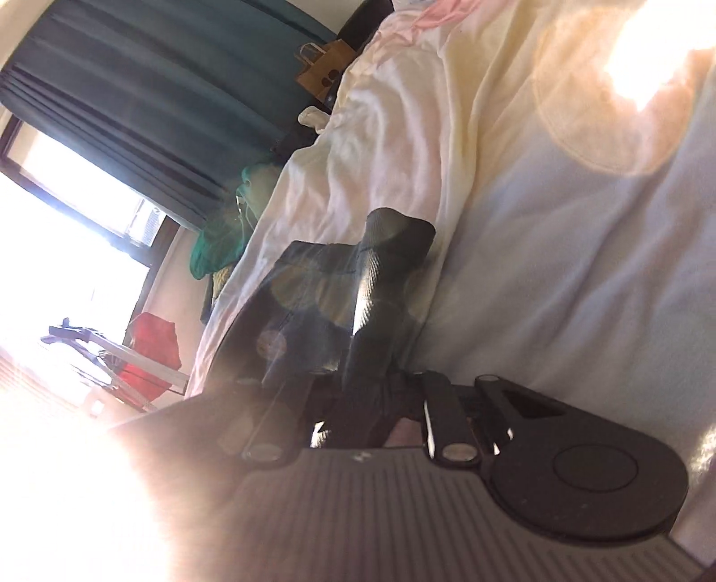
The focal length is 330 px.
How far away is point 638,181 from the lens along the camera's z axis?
9.4cm

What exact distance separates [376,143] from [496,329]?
26.2cm

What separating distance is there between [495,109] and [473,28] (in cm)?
18.4

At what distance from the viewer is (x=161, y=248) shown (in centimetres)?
150.7

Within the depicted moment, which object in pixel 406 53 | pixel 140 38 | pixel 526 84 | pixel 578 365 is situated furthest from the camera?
pixel 140 38

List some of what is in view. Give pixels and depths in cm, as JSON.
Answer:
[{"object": "paper bag", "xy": [322, 71], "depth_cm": 128.9}, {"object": "pale bed sheet", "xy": [559, 268], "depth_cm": 11.1}]

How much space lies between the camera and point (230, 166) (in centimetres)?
143.3

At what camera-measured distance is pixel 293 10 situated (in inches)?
54.22

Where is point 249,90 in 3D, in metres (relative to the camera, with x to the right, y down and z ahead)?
(-0.578, -0.950, 1.410)

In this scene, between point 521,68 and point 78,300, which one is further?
point 78,300

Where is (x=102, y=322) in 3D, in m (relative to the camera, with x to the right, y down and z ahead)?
(-1.516, 0.248, 1.474)

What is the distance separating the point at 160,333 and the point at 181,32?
1506 mm

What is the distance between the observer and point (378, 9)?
43.35 inches

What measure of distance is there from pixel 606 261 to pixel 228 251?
1369 millimetres

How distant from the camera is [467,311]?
137mm

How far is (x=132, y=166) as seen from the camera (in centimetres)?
120.5

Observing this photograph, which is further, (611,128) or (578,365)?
(611,128)

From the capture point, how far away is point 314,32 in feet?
4.84
